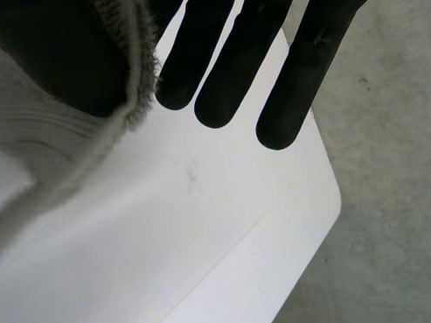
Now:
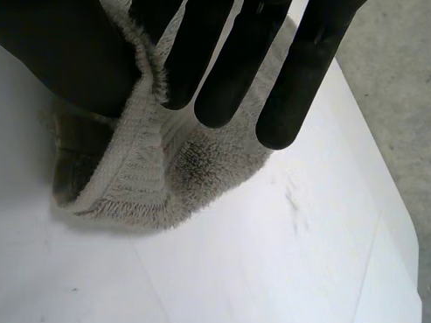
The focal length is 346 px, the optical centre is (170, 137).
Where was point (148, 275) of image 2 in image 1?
[69, 209]
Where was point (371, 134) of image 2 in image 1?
[315, 120]
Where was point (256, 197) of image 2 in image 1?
[158, 171]
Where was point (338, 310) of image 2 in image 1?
[215, 245]
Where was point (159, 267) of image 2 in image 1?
[76, 206]
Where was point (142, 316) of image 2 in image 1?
[63, 227]
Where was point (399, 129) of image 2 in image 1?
[336, 118]
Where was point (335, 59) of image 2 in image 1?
hidden
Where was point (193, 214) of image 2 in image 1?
[103, 180]
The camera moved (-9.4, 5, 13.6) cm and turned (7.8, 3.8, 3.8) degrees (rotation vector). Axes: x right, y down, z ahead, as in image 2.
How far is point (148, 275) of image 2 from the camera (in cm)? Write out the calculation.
Same point in image 1: (69, 209)
Lens distortion: small
Corrected for the turn = (69, 209) rotated by (-7.8, -3.8, -3.8) degrees = (46, 270)
Disparity in x = 46 - 148 = -102 px
Pixels from centre = 46 - 170 = -124 px
Depth = (focal length × move right - pixels from centre × move ahead) / disparity = (346 × (-9.4) - (-124) × 13.6) / (-102) = (-3252.4 - (-1686.4)) / (-102) = -1566 / (-102) = 15.4 cm
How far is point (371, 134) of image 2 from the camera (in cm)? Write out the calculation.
Same point in image 1: (315, 120)
Lens distortion: small
Corrected for the turn = (315, 120) rotated by (-7.8, -3.8, -3.8) degrees = (289, 158)
Disparity in x = 289 - 371 = -82 px
Pixels from centre = 289 - 170 = 119 px
Depth = (focal length × move right - pixels from centre × move ahead) / disparity = (346 × (-9.4) - 119 × 13.6) / (-82) = (-3252.4 - 1618.4) / (-82) = -4870.8 / (-82) = 59.4 cm
